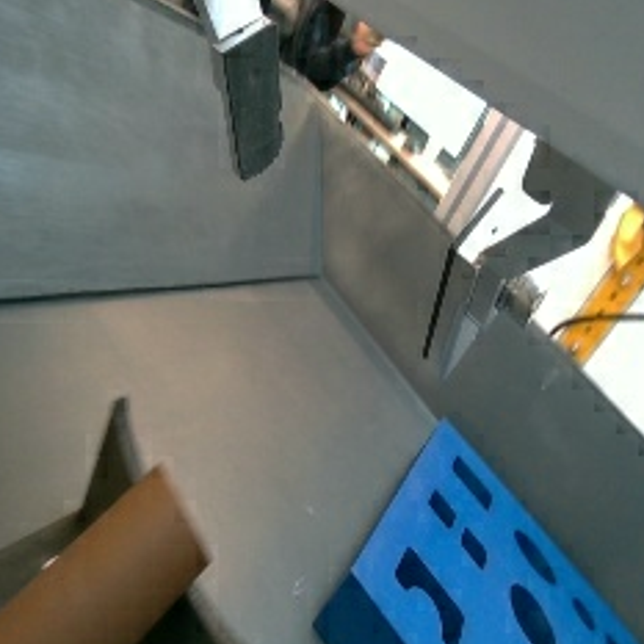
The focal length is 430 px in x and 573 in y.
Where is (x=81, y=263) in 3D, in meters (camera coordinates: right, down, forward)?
(-0.196, -0.035, 0.348)

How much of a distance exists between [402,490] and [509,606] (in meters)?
0.103

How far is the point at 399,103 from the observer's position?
7.498ft

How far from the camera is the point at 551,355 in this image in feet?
1.680

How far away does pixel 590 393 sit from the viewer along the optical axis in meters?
0.492

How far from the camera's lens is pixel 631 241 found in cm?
49.6

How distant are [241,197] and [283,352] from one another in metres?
0.150

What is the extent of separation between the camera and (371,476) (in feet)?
1.373

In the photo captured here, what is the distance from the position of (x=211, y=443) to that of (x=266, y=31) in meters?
0.242

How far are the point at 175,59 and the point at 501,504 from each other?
1.521 feet

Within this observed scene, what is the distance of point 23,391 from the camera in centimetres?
27.4

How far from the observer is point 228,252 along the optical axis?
1.589 feet

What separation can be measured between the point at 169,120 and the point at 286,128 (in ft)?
0.629

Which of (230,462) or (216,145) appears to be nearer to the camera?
(230,462)

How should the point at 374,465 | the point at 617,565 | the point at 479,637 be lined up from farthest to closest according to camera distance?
the point at 617,565
the point at 374,465
the point at 479,637

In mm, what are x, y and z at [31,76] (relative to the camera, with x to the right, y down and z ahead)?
(-221, -140, 324)

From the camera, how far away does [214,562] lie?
27.6cm

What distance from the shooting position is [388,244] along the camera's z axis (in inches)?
23.72

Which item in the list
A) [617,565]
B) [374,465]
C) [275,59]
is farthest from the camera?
[617,565]

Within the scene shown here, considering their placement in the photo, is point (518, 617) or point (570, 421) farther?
point (570, 421)

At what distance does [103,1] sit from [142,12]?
3.9cm

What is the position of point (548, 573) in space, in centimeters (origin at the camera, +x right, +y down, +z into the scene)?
(20.9, 17.4, 39.4)
